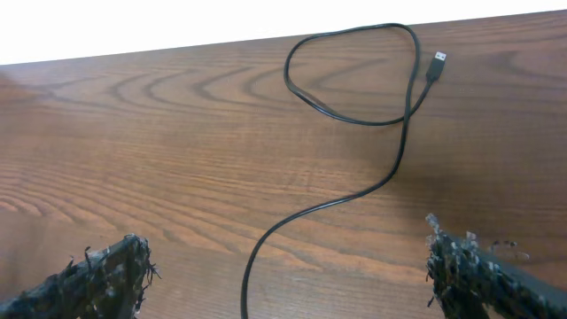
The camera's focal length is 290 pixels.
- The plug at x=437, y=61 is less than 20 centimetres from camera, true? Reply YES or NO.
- NO
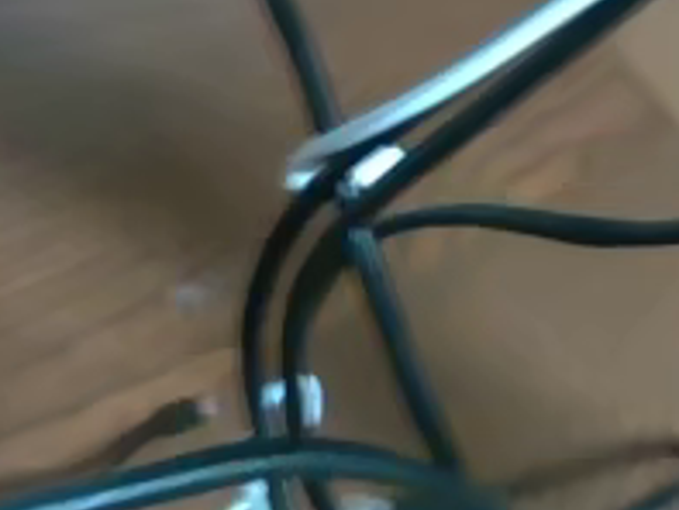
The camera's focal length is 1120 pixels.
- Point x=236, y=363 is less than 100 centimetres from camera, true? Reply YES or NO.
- YES
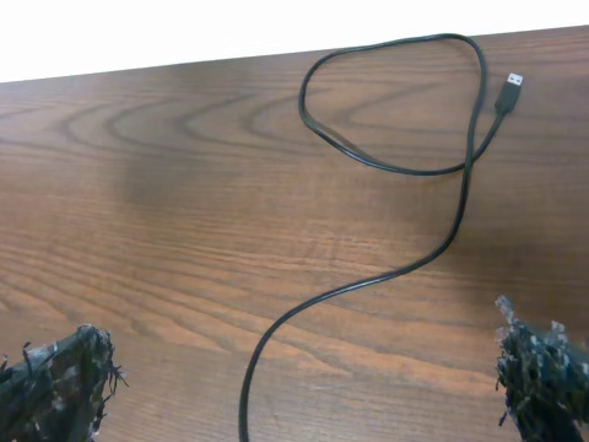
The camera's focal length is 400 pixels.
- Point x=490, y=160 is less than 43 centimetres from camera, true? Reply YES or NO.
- YES
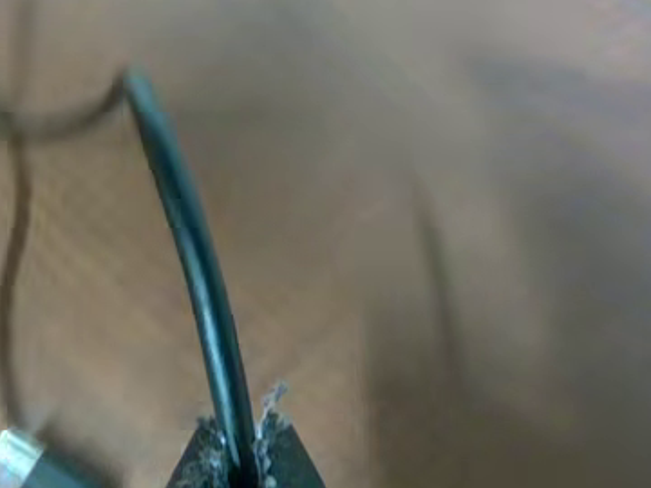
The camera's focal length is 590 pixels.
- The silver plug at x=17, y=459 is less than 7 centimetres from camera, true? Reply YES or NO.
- NO
